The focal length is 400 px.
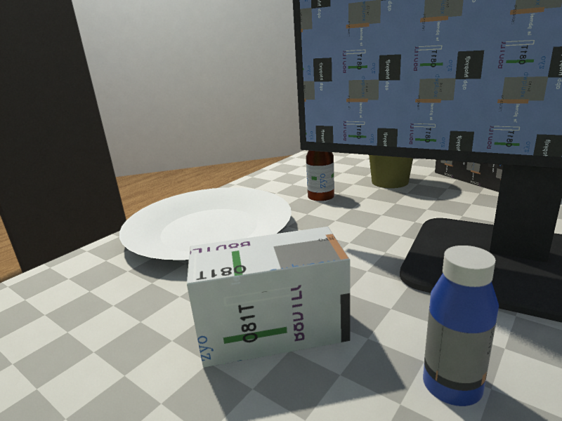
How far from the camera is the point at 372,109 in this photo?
440 mm

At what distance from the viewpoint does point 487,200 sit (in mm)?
604

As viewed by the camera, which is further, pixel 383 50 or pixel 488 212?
pixel 488 212

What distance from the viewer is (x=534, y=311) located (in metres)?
0.357

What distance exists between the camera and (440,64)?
1.281 ft

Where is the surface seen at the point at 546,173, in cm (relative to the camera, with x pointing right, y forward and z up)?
(26.1, 39.0, 3.6)

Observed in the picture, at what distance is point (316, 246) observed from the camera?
1.104 feet

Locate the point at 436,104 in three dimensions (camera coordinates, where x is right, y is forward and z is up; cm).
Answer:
(15.9, 40.6, 10.9)

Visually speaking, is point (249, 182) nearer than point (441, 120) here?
No

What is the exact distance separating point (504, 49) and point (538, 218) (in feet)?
0.570

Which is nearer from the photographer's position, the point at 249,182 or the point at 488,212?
the point at 488,212

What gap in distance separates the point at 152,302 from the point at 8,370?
0.438ft

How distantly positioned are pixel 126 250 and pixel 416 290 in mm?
372

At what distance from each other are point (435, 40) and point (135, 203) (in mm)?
2625

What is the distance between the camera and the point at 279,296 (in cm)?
31.7

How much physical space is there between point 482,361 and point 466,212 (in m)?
0.346

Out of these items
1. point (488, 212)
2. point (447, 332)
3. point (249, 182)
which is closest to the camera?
point (447, 332)

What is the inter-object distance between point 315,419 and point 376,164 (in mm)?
473

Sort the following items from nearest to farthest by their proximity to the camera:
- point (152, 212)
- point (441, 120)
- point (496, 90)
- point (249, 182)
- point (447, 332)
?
point (447, 332), point (496, 90), point (441, 120), point (152, 212), point (249, 182)

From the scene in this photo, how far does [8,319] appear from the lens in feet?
1.354

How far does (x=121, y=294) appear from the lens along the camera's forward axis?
0.441 m

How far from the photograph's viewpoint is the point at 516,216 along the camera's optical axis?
0.418m

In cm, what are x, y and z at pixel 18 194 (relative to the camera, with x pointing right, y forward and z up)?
(-100.7, 152.3, 6.1)
